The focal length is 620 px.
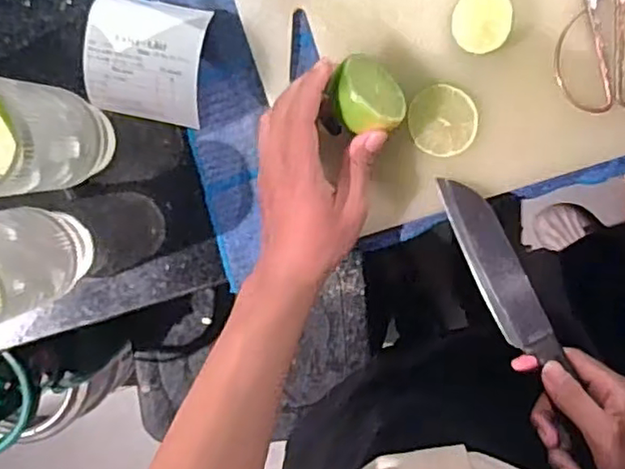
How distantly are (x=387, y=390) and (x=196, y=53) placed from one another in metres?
0.382

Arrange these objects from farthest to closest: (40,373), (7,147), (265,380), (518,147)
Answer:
(40,373), (518,147), (265,380), (7,147)

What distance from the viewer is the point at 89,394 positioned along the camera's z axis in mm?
1097

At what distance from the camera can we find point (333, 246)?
1.393 ft

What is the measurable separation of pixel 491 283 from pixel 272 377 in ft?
0.553

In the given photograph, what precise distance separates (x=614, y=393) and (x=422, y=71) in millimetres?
267

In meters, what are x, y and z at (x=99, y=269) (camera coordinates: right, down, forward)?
(-0.162, 0.027, 0.527)

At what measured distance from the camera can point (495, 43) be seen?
42.8 cm

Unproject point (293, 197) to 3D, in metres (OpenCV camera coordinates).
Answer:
(-0.010, -0.024, 0.412)

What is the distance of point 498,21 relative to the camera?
0.423 m

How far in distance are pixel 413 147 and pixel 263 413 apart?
0.214 m

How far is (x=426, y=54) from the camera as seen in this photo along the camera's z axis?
0.450 metres

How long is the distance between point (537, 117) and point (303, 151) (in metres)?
0.182

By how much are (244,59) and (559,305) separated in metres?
0.928

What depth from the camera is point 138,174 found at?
54.6cm

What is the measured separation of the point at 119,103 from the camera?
1.571ft

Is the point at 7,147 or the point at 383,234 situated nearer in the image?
the point at 7,147

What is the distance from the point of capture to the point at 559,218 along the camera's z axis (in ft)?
3.788

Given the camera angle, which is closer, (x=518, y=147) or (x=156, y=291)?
(x=518, y=147)

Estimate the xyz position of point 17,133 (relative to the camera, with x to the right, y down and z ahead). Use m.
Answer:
(-0.151, -0.053, 0.363)

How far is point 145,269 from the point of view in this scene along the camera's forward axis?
1.655ft

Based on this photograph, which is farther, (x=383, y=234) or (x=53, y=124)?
(x=383, y=234)

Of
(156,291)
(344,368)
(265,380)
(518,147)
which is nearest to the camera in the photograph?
(265,380)
